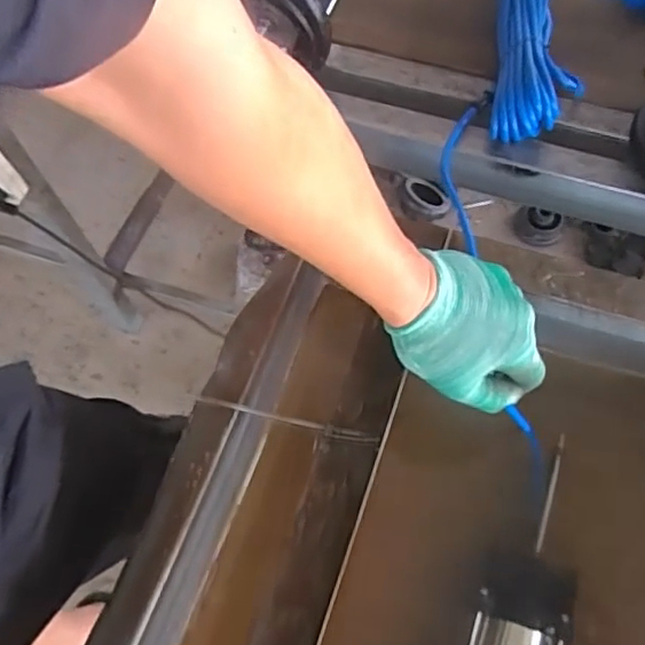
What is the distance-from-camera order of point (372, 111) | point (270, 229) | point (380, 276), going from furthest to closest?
point (372, 111) → point (380, 276) → point (270, 229)

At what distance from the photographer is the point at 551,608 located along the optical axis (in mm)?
552

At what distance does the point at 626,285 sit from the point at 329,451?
28.4 centimetres

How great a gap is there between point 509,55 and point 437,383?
1.115 ft

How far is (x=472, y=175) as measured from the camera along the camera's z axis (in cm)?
63.4

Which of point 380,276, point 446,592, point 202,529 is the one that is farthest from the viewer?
point 446,592

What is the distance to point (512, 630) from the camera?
0.549 metres

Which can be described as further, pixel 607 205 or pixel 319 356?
pixel 319 356

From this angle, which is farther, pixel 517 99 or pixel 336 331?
pixel 336 331

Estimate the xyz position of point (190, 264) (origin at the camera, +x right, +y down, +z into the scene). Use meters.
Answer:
(-0.293, -0.134, 1.525)

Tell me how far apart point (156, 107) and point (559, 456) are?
49.5 centimetres

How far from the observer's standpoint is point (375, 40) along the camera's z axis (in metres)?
0.694

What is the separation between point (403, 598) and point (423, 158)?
41.3 centimetres

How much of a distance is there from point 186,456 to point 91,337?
1050 mm

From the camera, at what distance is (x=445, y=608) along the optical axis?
0.571 metres

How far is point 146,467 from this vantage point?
0.615 meters

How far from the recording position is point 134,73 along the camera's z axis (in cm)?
27.3

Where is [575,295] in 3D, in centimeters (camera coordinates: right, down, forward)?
(21.7, -2.4, 53.7)

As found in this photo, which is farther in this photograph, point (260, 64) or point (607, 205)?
point (607, 205)

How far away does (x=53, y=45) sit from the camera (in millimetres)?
239

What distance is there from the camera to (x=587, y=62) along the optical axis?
663 millimetres

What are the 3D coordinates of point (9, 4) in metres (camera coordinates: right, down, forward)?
(-0.100, -0.104, 0.223)

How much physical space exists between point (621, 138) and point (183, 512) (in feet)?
1.691
